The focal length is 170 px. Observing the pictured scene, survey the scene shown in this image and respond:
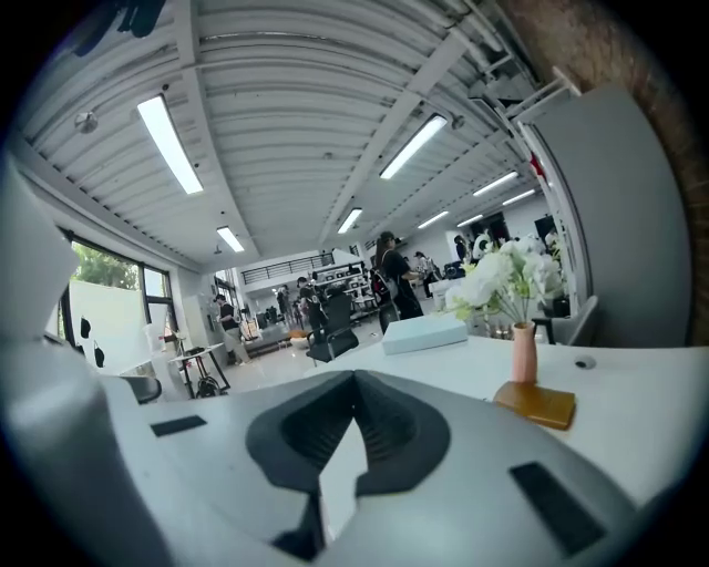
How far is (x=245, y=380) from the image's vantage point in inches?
97.23

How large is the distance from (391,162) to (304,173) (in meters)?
1.333

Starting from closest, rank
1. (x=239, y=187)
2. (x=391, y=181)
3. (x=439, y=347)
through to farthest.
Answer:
1. (x=439, y=347)
2. (x=239, y=187)
3. (x=391, y=181)

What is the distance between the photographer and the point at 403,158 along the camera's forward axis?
1.915m

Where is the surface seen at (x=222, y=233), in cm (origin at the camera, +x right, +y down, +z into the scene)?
(-228.8, -92.9, 235.9)

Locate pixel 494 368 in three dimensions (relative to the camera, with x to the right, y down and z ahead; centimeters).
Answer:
(35.8, 20.9, 33.6)

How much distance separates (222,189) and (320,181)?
1563 mm

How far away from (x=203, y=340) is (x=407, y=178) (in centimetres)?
571.8

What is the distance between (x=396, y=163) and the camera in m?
1.997

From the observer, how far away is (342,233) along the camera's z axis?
450.6 cm

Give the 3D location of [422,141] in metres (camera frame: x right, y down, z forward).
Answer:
(0.815, -1.787, 1.589)

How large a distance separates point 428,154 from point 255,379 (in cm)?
502.1

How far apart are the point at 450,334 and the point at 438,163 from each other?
3646 millimetres

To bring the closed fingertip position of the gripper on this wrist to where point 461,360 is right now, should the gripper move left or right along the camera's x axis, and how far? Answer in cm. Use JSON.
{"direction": "right", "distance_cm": 32.3}

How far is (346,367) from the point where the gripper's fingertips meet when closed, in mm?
604

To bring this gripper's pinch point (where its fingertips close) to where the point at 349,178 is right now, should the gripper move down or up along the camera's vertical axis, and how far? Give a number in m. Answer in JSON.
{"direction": "up", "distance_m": 1.982}

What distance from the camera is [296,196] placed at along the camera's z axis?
279.2 centimetres

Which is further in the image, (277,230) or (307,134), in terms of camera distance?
(277,230)

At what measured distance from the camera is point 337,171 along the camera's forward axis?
96.32 inches

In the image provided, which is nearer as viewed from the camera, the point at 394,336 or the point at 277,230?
the point at 394,336

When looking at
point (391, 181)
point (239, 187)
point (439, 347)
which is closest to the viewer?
point (439, 347)

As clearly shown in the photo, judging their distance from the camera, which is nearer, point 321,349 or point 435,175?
point 321,349

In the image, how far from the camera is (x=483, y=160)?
8.455 feet

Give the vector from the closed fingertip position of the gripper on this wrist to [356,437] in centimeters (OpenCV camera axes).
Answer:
(0.8, 25.9, 17.2)

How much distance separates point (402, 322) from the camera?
81.3cm

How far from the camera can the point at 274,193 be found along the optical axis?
248.7 cm

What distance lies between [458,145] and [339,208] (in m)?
2.673
